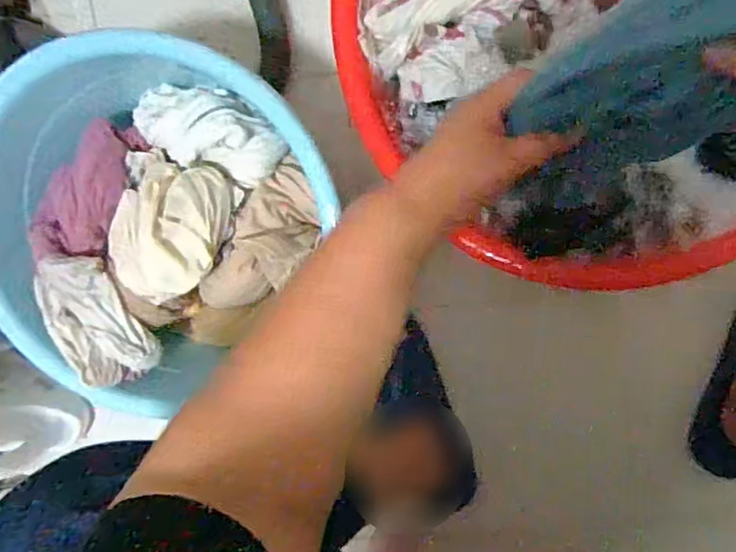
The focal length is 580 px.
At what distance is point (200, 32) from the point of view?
30.97 inches

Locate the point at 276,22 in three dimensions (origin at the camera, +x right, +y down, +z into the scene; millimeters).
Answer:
(-102, -306, 737)

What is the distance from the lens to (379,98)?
0.582 meters

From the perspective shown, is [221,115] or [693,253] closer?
[693,253]

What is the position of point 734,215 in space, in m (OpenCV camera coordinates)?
(0.346, -0.057, 0.493)

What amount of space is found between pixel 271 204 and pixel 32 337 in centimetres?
29.9

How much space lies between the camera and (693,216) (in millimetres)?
511

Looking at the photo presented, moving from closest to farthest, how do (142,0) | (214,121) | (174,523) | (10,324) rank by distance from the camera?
(174,523)
(214,121)
(10,324)
(142,0)

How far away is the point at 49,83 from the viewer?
0.644 metres

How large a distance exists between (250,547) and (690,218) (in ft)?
1.519

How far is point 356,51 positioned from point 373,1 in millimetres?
50

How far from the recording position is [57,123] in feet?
2.246

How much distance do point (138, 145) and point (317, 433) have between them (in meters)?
0.479

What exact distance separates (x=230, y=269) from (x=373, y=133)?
0.688 ft

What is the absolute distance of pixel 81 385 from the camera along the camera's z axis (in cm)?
65.8

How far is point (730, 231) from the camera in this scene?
1.642 ft

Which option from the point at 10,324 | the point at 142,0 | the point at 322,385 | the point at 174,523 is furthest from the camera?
the point at 142,0

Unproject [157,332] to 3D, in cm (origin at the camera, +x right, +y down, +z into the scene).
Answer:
(-21.5, 6.0, 67.4)

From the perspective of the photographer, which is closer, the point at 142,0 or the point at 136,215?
the point at 136,215

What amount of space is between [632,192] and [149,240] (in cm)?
47.7

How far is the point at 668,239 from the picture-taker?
1.737ft

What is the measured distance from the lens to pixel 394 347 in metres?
0.376

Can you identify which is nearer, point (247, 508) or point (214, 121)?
point (247, 508)
